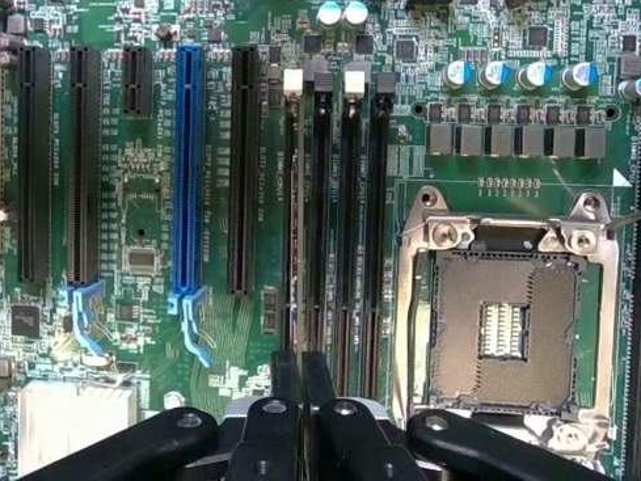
Width of the square processor socket located at x=504, y=307 greater than 3.9 inches?
[a] Yes [b] No
Answer: [b]
The square processor socket located at x=504, y=307 — depth?
[a] 7.3 inches [b] 4.3 inches [c] 12.3 inches
Answer: [a]
How far into the scene is the motherboard located at x=219, y=153, counting from the camera?
[a] 7.7 inches [b] 4.4 inches [c] 13.5 inches [d] 2.5 inches
Answer: [a]
